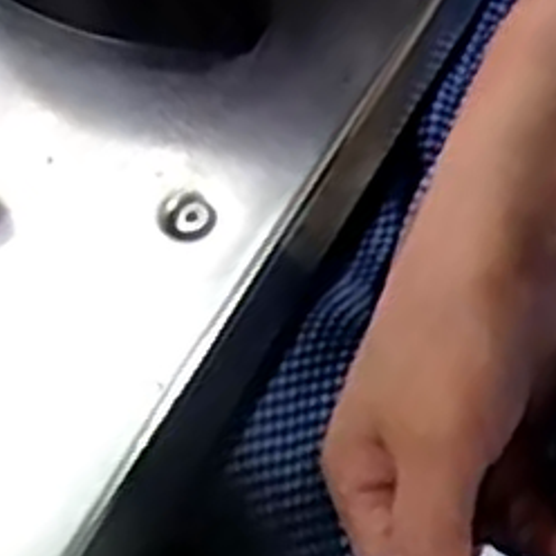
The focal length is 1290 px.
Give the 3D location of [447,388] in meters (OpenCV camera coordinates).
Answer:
(0.043, 0.028, 0.329)

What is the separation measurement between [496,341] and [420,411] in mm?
27

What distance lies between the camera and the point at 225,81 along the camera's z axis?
45.1 centimetres

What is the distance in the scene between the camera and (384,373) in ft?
1.14

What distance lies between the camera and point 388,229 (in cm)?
54.9

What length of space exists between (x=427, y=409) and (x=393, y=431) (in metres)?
0.01

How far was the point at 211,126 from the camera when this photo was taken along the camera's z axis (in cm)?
44.1

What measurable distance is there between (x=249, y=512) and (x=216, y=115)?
0.15 m

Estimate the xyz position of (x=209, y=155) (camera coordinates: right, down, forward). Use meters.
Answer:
(-0.023, -0.041, 0.435)

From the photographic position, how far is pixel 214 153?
435 mm

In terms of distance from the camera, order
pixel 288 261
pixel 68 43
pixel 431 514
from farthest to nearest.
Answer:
pixel 68 43
pixel 288 261
pixel 431 514

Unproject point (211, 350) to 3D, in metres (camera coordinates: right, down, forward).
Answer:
(-0.020, 0.022, 0.401)

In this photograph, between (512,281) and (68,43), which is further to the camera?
(68,43)

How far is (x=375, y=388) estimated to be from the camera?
34.8cm

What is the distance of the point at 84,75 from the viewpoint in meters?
0.46

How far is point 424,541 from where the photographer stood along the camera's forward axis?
0.33 m

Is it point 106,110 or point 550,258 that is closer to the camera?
point 550,258

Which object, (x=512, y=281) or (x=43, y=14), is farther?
(x=43, y=14)

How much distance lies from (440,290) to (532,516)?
8.4 cm

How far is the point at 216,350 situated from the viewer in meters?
0.40

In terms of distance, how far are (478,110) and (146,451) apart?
139 mm

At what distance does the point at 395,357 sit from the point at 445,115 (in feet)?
0.70

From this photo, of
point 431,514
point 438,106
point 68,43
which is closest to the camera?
point 431,514
